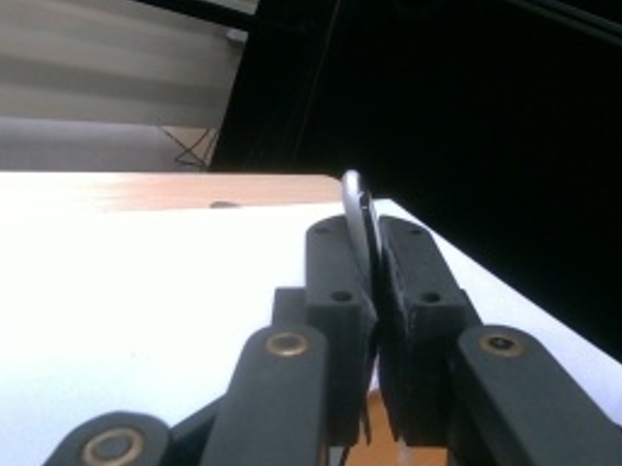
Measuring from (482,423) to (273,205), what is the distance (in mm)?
486

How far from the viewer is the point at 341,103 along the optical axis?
1540 millimetres

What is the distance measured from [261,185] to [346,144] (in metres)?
0.95

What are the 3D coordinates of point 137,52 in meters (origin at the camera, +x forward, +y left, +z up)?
(1.475, 0.488, 0.508)

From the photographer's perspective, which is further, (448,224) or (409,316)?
(448,224)

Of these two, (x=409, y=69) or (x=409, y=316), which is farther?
(x=409, y=69)

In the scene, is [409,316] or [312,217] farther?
[312,217]

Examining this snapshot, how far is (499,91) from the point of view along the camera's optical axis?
123.5 cm

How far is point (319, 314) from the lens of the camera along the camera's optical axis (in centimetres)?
7.9

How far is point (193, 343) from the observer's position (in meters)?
0.33

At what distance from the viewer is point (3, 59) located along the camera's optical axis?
1.26m

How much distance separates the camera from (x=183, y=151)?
74.04 inches

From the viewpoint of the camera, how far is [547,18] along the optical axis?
45.10 inches

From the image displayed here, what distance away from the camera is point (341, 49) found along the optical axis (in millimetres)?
1439

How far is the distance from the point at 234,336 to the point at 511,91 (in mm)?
1086

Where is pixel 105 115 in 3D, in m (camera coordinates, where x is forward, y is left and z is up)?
(1.520, 0.593, 0.340)

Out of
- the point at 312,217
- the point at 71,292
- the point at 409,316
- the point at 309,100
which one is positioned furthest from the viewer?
the point at 309,100

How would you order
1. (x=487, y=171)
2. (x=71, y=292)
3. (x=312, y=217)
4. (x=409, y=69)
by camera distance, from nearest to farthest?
(x=71, y=292) < (x=312, y=217) < (x=487, y=171) < (x=409, y=69)

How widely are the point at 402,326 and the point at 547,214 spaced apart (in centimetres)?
122.4

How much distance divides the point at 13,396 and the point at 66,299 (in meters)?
0.08

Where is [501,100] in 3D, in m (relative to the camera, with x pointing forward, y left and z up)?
(1.234, -0.449, 0.312)

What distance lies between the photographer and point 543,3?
1148 mm

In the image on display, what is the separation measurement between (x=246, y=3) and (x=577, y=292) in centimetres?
109.4
